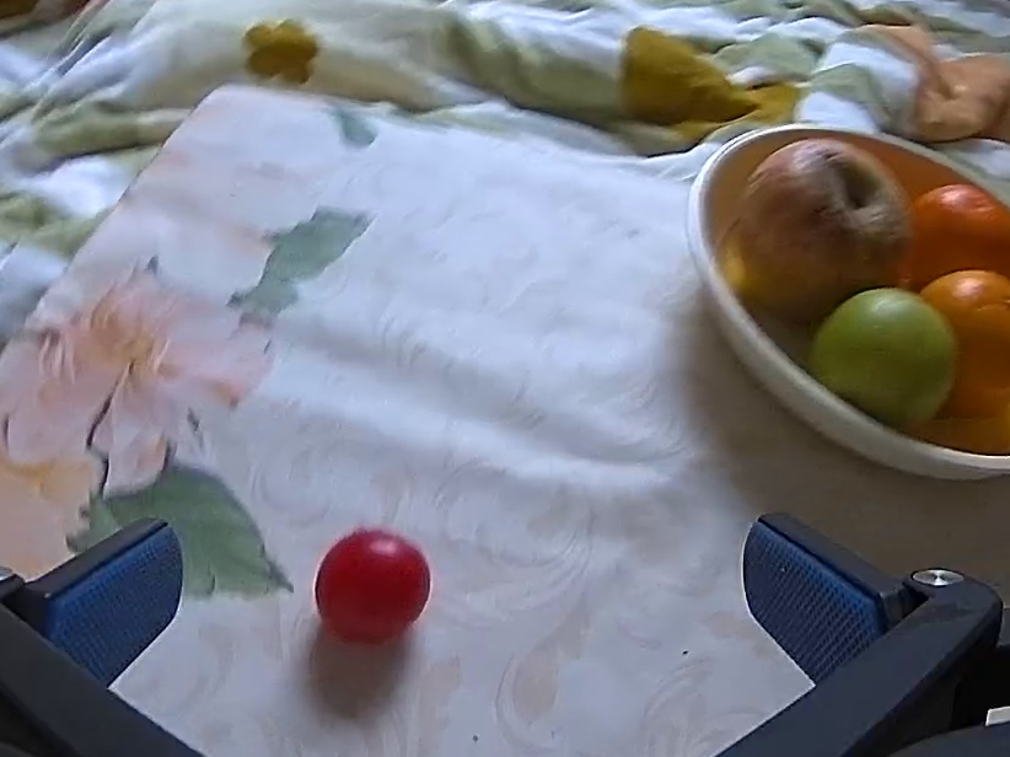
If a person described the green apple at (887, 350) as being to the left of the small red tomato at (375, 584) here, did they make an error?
Yes
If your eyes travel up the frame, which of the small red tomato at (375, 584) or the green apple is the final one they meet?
The green apple
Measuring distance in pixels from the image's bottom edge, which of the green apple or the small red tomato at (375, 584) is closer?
The small red tomato
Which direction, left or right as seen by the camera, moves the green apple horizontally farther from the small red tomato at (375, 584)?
Right
